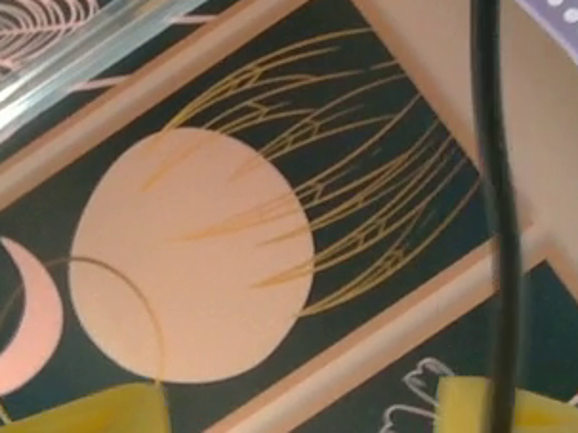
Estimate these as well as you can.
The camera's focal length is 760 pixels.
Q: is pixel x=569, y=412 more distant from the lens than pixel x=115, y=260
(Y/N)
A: N
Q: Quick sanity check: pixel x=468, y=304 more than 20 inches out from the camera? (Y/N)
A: Y
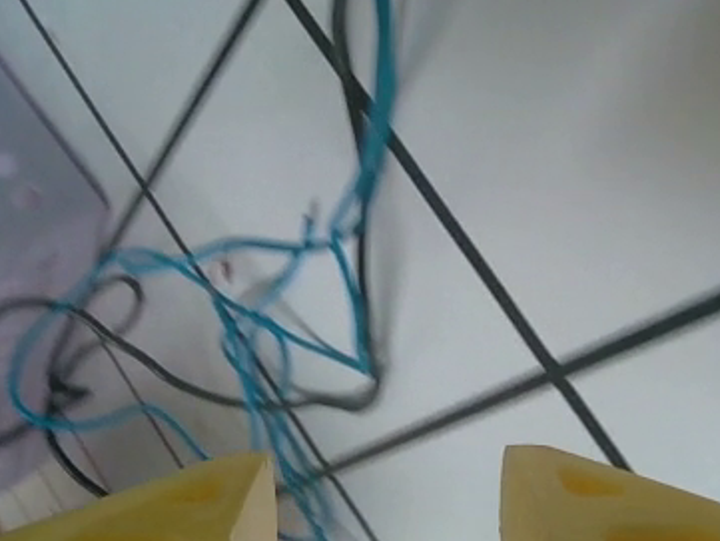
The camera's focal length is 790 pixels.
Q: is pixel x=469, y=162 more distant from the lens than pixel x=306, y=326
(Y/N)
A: N
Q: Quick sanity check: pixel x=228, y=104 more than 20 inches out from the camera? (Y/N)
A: N
